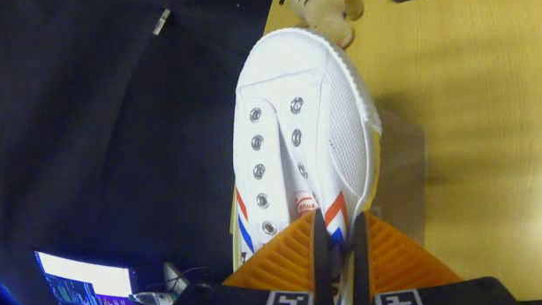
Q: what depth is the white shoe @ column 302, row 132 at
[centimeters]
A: 14.9
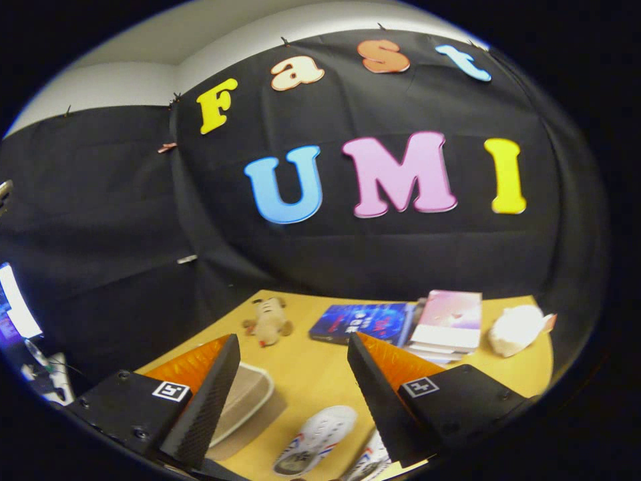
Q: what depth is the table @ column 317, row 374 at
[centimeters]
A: 43.8
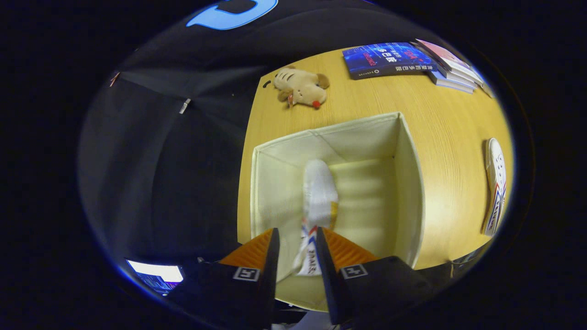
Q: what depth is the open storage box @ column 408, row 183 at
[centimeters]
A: 15.5
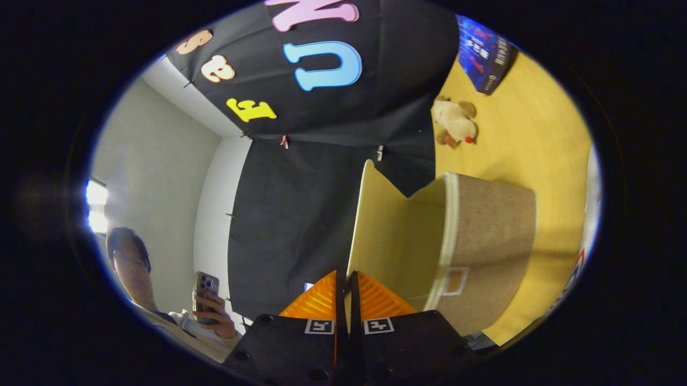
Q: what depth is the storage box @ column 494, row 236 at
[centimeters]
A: 14.5
